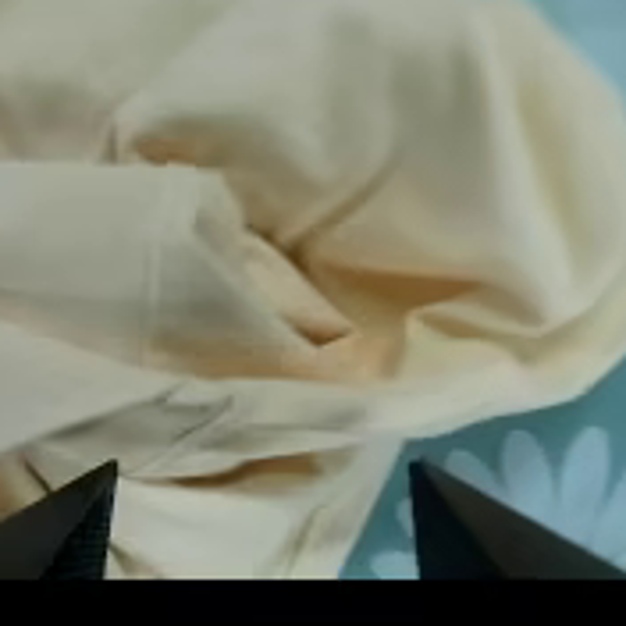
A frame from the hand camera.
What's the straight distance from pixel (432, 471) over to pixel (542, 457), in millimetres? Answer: Looks like 105 millimetres.
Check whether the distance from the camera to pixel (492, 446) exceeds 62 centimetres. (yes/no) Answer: no
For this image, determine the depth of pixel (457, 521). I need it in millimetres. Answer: Maybe 164 millimetres.
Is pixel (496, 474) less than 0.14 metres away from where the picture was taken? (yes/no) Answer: no
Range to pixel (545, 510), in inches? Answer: The camera is 11.2 inches from pixel (545, 510).
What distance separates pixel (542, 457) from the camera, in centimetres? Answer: I'd estimate 28.1 centimetres.
